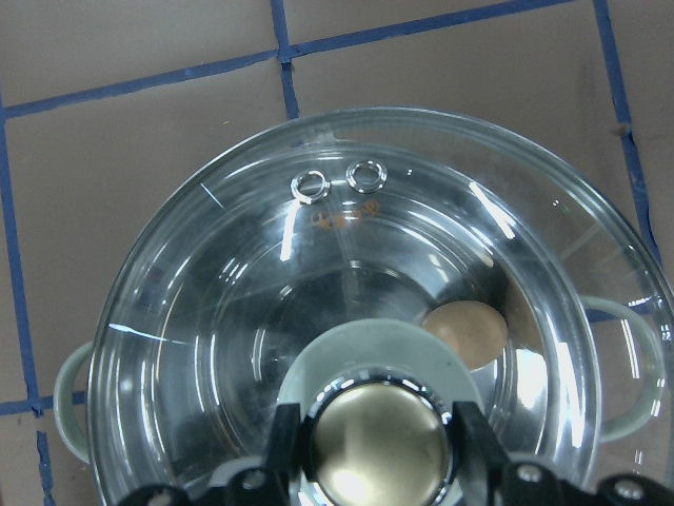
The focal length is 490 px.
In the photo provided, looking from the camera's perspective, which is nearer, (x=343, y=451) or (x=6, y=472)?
(x=343, y=451)

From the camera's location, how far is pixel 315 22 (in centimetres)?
38.2

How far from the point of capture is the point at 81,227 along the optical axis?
392 mm

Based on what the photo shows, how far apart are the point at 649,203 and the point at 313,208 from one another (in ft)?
0.896

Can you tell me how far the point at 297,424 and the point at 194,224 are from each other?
105mm

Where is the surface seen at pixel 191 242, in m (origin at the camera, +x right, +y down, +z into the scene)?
(-0.064, -0.004, 0.211)

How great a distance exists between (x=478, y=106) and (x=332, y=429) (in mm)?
297

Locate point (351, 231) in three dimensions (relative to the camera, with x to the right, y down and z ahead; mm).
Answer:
(5, -10, 220)

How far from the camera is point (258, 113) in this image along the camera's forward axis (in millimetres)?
383

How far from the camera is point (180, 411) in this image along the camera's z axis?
0.708ft

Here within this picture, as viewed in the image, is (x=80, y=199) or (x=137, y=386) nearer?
(x=137, y=386)

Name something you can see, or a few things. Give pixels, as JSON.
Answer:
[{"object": "glass", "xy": [469, 332]}]

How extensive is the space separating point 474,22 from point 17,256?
0.405 m

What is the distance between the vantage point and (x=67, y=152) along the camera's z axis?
0.396 meters

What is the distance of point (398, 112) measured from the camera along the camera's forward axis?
0.201 meters

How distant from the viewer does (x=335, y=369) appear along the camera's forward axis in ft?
0.533

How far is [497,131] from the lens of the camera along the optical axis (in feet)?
0.643

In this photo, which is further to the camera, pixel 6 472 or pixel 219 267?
pixel 6 472
